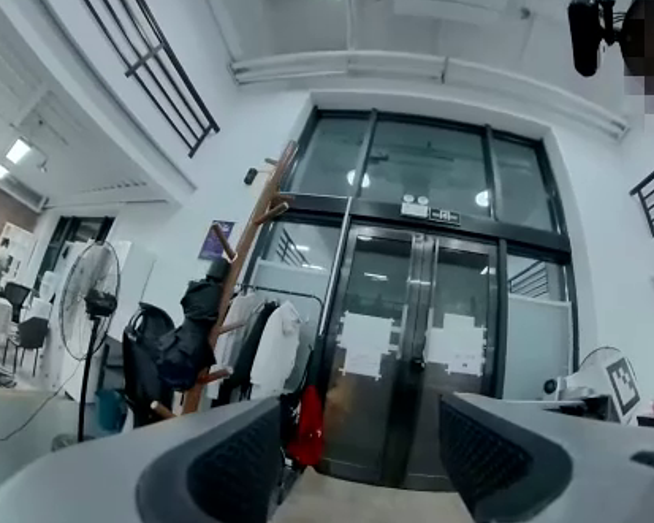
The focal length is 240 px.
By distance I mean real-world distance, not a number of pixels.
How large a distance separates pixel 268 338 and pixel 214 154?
261.1 centimetres

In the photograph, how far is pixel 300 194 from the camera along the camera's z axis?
106.01 inches

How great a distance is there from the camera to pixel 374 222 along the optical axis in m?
2.437

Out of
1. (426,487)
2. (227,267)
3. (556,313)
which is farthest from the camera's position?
(556,313)

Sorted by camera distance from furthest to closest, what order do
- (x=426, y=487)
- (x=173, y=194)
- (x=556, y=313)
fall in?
1. (x=173, y=194)
2. (x=556, y=313)
3. (x=426, y=487)

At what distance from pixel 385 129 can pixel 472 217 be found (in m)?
1.836

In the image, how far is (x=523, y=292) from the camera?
1.960 metres

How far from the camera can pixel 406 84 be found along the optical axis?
2868 millimetres

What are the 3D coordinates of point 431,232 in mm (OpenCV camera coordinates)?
(1049, -313, 2273)

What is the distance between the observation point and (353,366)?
195.1 centimetres

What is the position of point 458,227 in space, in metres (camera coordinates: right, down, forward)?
(1.304, -0.365, 2.174)

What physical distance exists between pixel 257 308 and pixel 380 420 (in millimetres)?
1389

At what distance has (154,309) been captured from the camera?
960mm

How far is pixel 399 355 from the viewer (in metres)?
1.906

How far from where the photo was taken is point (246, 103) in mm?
3333

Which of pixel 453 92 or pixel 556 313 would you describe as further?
pixel 453 92

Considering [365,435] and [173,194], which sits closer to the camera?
[365,435]

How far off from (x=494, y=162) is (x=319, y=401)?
10.655ft

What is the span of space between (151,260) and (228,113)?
243.1 centimetres

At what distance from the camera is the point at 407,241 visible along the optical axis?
2298 mm

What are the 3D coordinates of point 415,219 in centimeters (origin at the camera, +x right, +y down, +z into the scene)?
(88.2, -43.6, 229.1)

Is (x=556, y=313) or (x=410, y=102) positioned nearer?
(x=556, y=313)

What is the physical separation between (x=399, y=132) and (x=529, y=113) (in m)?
1.938
